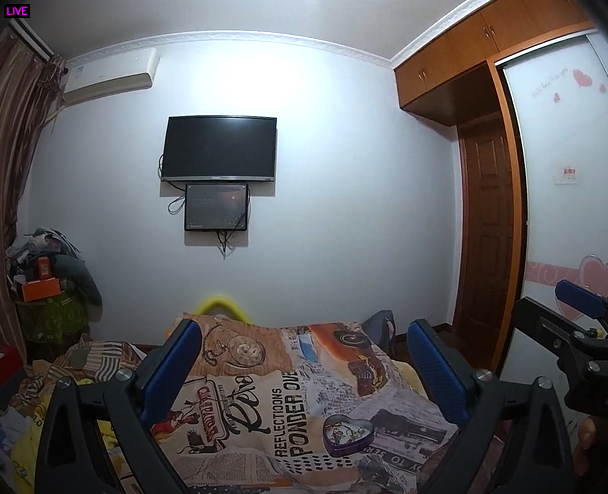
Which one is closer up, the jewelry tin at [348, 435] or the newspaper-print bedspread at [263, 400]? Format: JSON {"result": "jewelry tin"}
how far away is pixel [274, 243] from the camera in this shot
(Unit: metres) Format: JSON {"result_m": 1.66}
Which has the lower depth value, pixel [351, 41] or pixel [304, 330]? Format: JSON {"result": "pixel [304, 330]"}
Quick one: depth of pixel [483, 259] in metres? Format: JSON {"result_m": 1.77}
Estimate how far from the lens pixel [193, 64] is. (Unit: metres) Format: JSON {"result_m": 1.38}
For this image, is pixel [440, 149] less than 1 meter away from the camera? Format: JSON {"result": false}
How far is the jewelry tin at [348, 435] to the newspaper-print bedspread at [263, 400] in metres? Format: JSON {"result_m": 0.22}
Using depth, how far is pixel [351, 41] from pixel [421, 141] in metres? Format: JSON {"result_m": 1.10}
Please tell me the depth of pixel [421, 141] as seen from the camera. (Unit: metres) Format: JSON {"result_m": 1.94}
